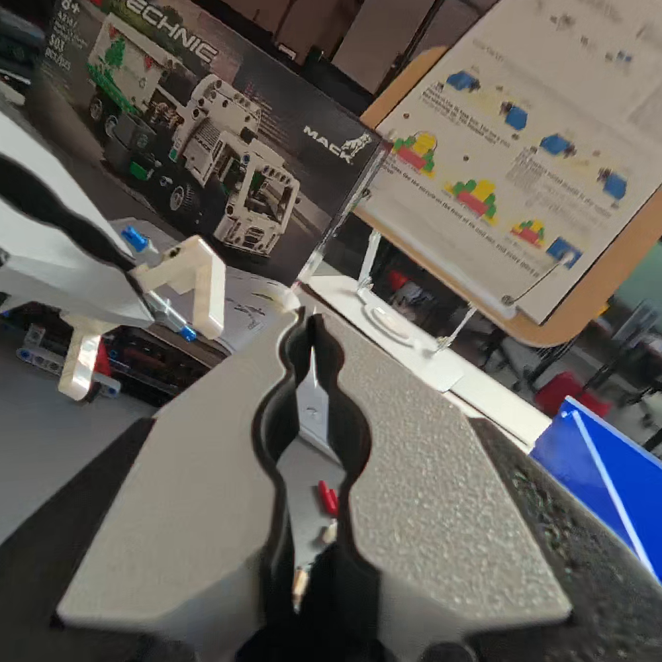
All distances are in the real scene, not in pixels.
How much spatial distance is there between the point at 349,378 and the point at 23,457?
195 millimetres

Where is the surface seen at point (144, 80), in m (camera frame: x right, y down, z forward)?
(-0.186, -0.247, 0.547)

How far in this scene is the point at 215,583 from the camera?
6.5 centimetres

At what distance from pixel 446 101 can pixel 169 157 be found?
0.322m

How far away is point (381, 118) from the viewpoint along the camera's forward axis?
25.21 inches

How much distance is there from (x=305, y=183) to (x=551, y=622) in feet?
1.651

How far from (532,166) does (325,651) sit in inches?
21.75

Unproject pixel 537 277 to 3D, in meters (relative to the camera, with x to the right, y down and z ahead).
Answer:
(0.218, -0.055, 0.575)

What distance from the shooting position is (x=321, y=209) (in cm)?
53.2

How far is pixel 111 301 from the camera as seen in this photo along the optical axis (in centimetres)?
19.5

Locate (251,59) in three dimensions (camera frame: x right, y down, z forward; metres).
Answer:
(-0.075, -0.252, 0.517)

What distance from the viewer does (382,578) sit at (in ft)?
0.217

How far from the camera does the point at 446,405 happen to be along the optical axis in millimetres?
99

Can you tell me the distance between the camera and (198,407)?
9.7 centimetres

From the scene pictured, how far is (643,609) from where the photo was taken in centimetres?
6.3

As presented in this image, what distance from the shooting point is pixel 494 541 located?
0.235 feet
